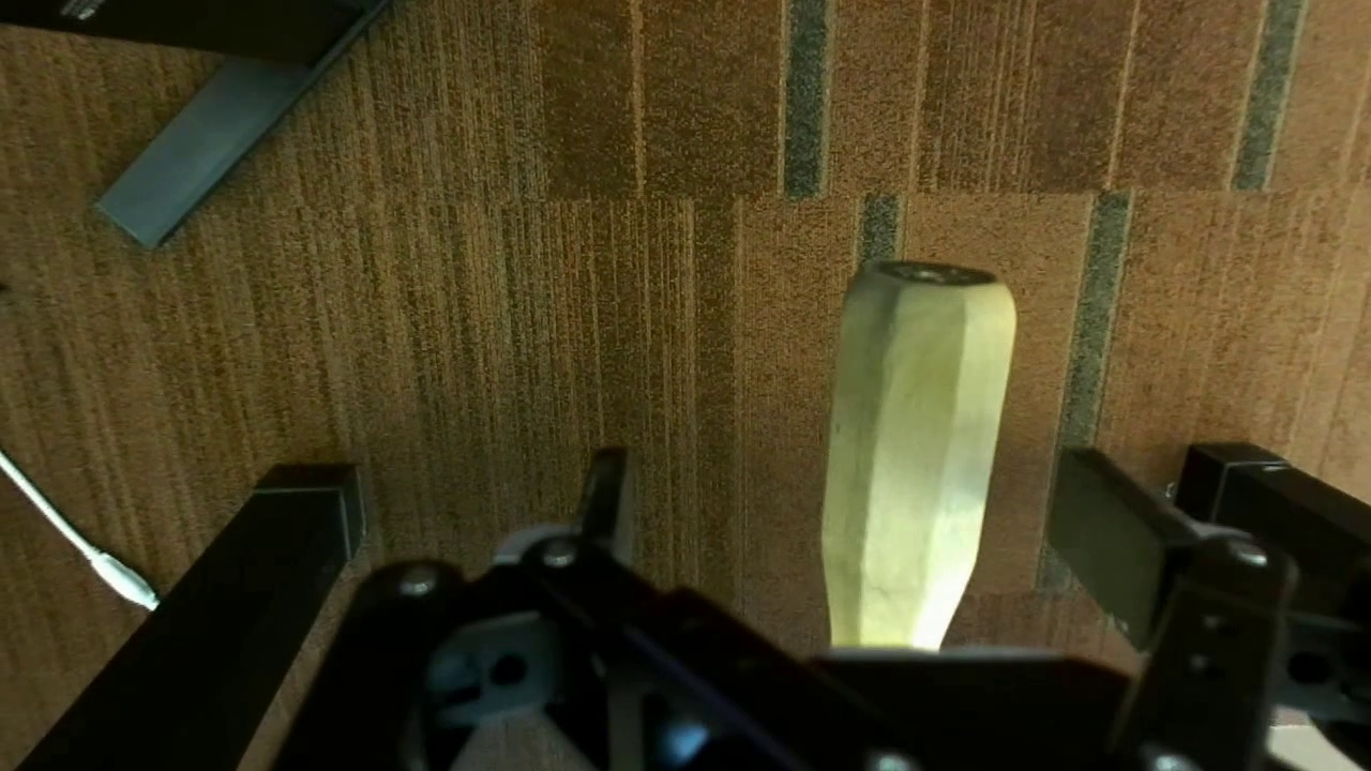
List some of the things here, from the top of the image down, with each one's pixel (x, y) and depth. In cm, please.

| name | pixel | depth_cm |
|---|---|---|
| black metal leg | [245, 99] | 79.8 |
| black metal leg | [1250, 488] | 107.2 |
| white cable | [127, 583] | 100.6 |
| black metal leg | [193, 685] | 65.0 |

